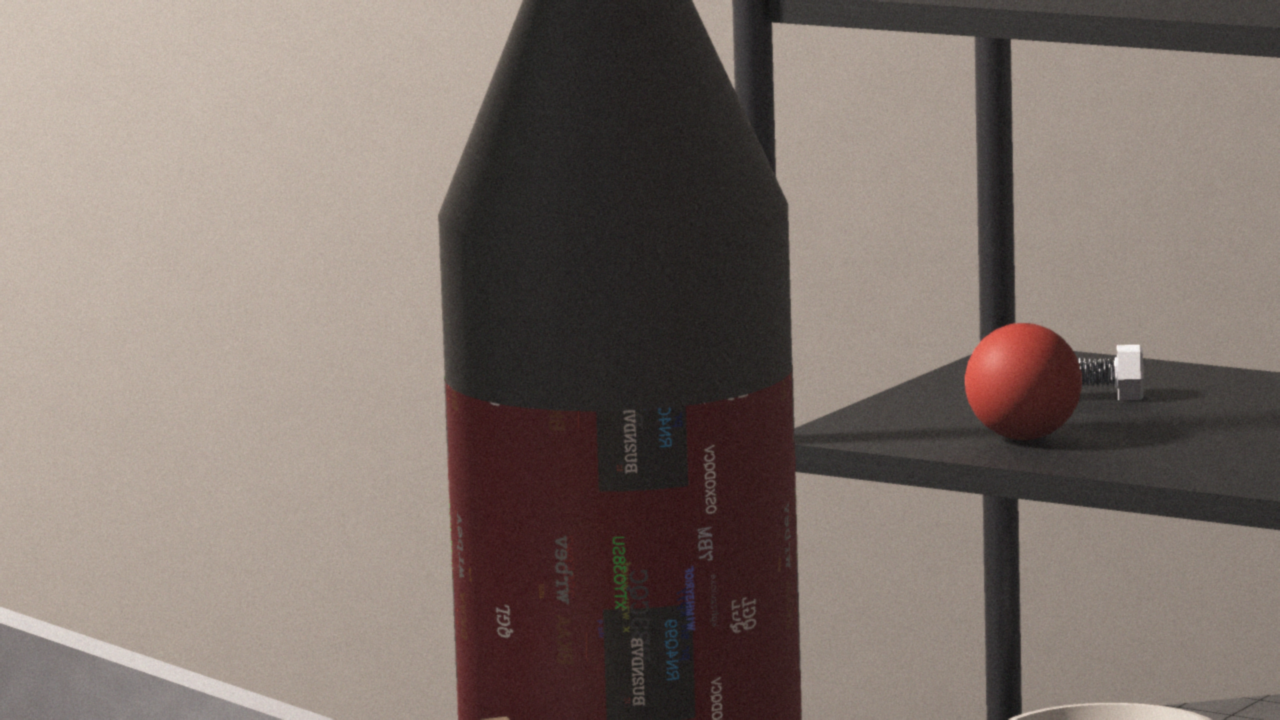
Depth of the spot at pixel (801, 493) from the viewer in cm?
442 cm.

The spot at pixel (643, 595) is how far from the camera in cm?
115 cm.

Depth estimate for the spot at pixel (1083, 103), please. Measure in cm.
441 cm.

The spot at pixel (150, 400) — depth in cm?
429 cm.

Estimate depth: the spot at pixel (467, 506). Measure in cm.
116 cm.

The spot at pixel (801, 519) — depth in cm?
443 cm.

